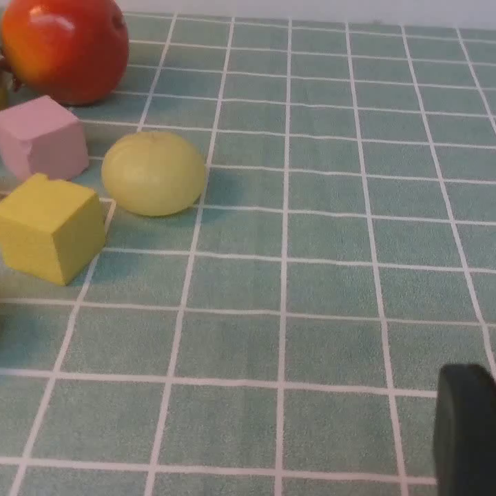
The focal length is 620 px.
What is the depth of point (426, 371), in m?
0.279
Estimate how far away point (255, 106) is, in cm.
43.7
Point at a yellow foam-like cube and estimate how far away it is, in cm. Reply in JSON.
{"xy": [47, 219], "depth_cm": 28.5}
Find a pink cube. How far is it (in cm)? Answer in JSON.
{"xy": [38, 129], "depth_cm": 33.7}
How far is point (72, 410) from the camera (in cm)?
25.5
